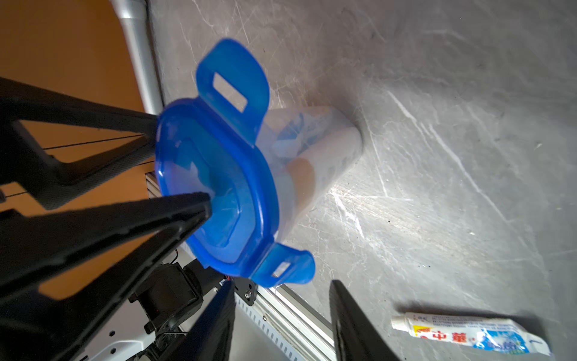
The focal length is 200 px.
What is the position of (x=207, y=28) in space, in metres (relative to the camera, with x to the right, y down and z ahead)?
(-0.099, -0.181, 0.267)

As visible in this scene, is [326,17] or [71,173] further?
[326,17]

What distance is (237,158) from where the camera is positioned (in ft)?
0.267

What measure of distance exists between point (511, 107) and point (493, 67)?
0.087 feet

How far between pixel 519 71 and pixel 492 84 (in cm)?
1.2

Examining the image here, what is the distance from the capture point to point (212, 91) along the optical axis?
0.262ft

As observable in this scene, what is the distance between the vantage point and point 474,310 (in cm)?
17.4

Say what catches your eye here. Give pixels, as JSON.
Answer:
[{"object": "lidded cup", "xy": [328, 147]}]

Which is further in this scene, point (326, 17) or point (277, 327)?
point (277, 327)

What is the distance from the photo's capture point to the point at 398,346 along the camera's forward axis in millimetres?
228

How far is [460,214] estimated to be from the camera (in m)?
0.161

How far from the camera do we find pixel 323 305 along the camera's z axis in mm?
279

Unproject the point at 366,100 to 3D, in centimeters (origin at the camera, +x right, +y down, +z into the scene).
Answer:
(7.4, -6.2, 17.9)

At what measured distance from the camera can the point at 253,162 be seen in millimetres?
81

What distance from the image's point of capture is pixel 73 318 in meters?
0.074

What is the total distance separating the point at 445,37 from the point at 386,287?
0.214 metres

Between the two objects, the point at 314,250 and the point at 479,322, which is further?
the point at 314,250

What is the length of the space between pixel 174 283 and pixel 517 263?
41.6cm
